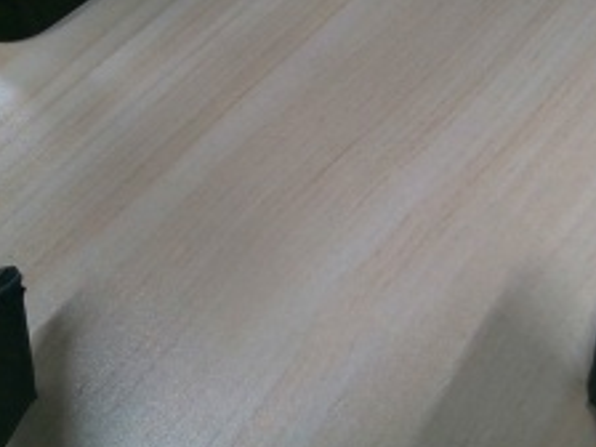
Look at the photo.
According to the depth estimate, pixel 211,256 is 0.109 m from the camera.
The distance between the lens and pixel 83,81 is 0.126 m.
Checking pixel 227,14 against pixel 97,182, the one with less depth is pixel 97,182.
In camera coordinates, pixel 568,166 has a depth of 0.126 m.
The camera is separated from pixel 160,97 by 0.126 m.
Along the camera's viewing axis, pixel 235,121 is 0.125 m out.
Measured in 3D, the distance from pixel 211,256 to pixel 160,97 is 0.040 m.
